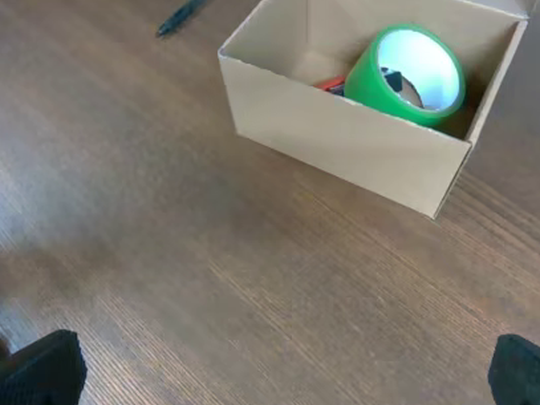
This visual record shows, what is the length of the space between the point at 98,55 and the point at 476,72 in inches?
15.15

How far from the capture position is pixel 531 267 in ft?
1.05

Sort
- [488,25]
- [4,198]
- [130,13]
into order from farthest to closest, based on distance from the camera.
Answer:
[130,13] > [4,198] > [488,25]

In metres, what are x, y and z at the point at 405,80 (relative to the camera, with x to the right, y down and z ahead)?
(0.121, -0.109, 0.378)

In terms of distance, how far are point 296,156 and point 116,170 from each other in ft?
0.54

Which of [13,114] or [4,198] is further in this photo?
[13,114]

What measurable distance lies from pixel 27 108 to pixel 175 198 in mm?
199

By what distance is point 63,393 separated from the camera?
3.53 inches

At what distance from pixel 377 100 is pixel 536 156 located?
162 millimetres

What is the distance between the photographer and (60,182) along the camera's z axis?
15.48 inches

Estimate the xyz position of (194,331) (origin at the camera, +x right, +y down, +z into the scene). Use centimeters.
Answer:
(-5.5, 9.4, 31.9)

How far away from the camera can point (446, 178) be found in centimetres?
29.8

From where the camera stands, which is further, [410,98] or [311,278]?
[410,98]

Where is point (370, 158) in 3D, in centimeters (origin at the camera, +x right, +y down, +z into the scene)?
(7.6, -3.3, 32.0)

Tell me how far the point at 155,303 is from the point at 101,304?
0.04 m

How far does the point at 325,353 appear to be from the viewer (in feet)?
1.00

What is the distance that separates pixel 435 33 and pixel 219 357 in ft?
1.03

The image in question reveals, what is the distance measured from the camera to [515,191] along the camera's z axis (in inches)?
13.88

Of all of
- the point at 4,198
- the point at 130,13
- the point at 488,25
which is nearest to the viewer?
the point at 488,25

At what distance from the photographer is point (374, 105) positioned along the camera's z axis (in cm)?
33.4

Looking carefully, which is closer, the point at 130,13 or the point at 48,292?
the point at 48,292

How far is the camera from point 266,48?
38.6 cm

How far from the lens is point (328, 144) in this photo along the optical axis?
0.34 meters
